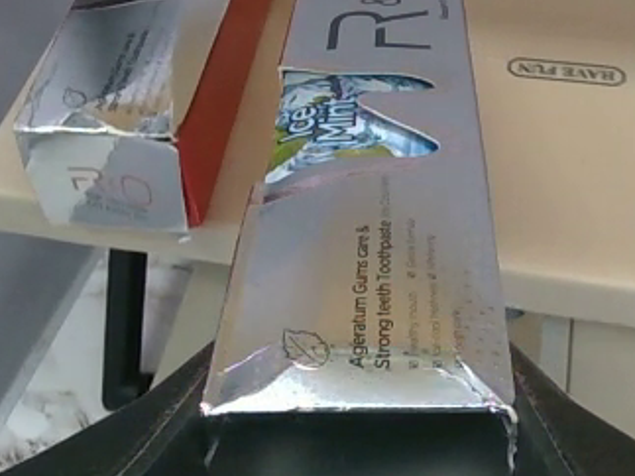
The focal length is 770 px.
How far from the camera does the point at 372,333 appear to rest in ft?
0.38

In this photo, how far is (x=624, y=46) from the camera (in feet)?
0.91

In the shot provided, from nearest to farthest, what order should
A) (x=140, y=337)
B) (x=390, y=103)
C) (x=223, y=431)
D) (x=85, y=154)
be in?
(x=223, y=431) < (x=390, y=103) < (x=85, y=154) < (x=140, y=337)

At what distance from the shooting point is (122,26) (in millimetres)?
236

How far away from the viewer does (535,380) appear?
11.2cm

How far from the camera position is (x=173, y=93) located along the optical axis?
0.22 metres

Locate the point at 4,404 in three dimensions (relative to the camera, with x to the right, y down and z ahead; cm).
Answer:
(-18.6, 10.0, 48.1)

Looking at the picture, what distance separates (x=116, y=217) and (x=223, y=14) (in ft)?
0.22

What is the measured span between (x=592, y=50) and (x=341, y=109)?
0.15 m

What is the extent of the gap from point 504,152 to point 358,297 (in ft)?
0.49

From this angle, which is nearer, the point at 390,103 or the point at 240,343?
the point at 240,343

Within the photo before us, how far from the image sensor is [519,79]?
0.892 ft

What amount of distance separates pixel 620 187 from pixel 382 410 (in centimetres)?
16.8

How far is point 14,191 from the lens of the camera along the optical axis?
0.832 feet

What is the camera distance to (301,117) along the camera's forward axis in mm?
172

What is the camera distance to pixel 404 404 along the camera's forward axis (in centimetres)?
10.3

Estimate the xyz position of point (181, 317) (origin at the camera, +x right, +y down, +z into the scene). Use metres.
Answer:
(-0.078, 0.047, 0.462)

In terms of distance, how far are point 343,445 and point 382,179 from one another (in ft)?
0.19

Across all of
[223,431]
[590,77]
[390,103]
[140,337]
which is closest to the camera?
[223,431]

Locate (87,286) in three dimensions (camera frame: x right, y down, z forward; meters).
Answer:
(-0.147, 0.031, 0.515)

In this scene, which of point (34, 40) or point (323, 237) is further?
point (34, 40)

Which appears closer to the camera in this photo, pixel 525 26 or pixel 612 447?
pixel 612 447

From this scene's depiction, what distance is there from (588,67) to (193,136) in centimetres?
14.6
